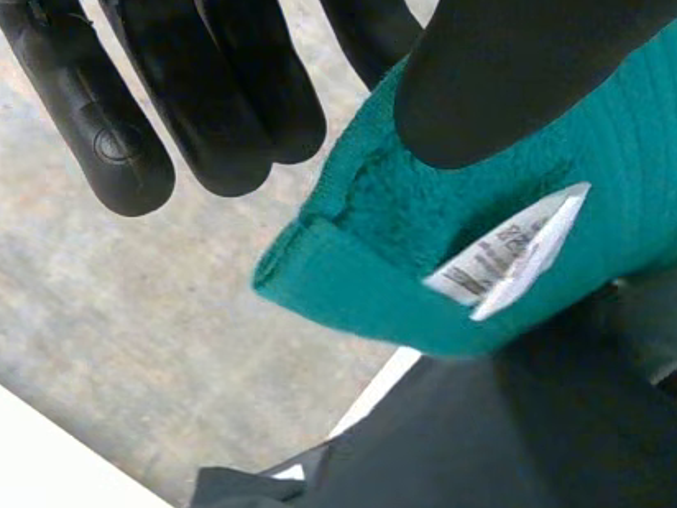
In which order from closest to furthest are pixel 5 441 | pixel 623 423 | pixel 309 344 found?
pixel 623 423
pixel 5 441
pixel 309 344

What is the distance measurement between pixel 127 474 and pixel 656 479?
1.917ft

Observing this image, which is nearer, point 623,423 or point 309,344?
point 623,423

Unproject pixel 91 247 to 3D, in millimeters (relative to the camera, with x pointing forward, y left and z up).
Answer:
(659, 257, 7)

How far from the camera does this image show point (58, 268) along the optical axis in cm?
65.7

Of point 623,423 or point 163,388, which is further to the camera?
point 163,388

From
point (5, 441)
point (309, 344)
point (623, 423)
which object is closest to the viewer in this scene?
point (623, 423)

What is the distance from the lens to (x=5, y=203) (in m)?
0.638

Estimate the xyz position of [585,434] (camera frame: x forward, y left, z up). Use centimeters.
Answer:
(27.7, -10.2, -7.4)

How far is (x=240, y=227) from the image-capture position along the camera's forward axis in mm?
681

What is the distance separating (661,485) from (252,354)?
0.497 meters

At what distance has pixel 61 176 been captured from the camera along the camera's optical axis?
642mm

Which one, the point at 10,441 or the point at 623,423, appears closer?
the point at 623,423

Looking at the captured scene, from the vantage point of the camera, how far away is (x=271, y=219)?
68.5 centimetres

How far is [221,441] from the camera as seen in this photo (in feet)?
2.345

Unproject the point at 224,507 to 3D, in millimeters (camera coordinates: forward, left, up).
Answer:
(444, 77, -170)

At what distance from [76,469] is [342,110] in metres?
0.451

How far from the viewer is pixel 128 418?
27.35 inches

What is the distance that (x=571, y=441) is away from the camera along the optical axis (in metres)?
0.278

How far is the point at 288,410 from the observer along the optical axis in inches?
28.38

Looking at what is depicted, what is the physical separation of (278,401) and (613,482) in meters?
0.492

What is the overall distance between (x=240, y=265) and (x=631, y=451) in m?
0.479

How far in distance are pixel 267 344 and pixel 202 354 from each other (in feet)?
0.228
